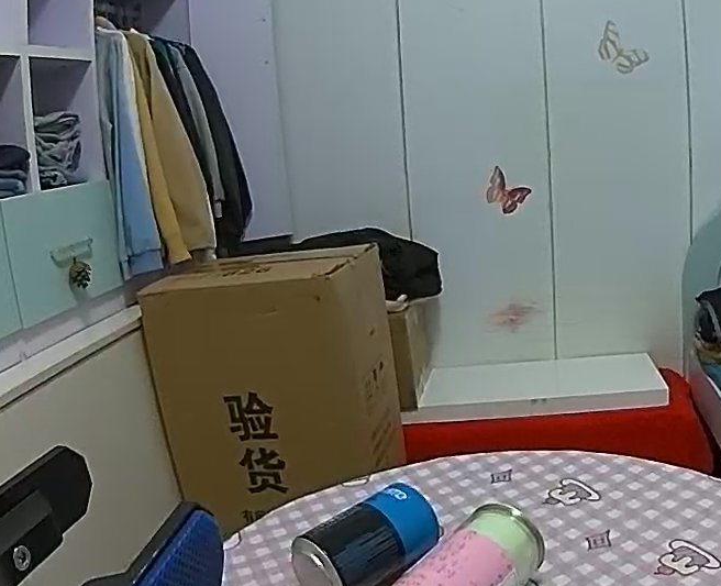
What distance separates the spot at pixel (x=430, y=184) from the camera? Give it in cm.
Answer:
186.4 centimetres.
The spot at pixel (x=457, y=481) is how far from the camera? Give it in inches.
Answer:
26.5 inches.
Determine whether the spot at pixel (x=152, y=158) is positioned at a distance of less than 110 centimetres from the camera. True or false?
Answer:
False.
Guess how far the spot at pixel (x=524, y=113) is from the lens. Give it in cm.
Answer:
176.5 centimetres.
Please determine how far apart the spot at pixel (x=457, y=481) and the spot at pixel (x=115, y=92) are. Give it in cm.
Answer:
119.1 centimetres.
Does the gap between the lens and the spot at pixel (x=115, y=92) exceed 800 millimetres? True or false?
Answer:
True.
